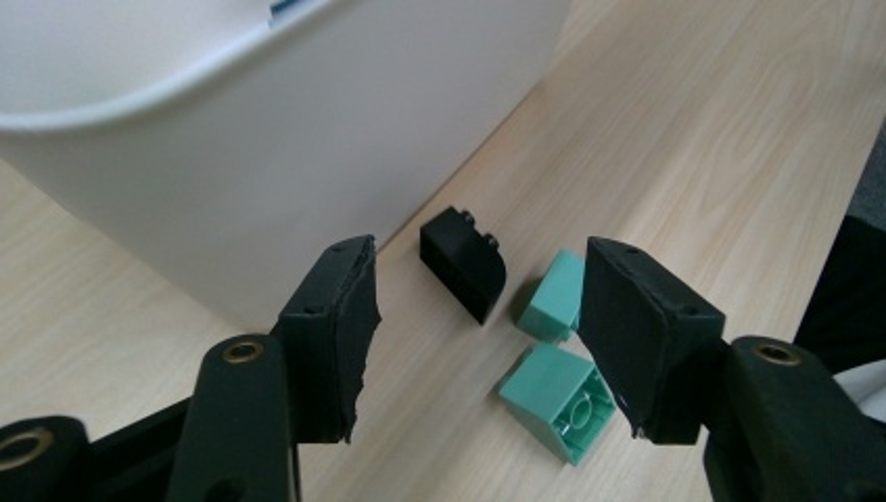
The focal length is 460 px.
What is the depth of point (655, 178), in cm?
26.1
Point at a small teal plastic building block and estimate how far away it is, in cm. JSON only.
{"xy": [554, 394], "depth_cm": 17.7}
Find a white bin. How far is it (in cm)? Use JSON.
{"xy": [253, 137], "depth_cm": 10.3}
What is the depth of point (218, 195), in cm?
10.9
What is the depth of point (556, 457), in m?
0.19
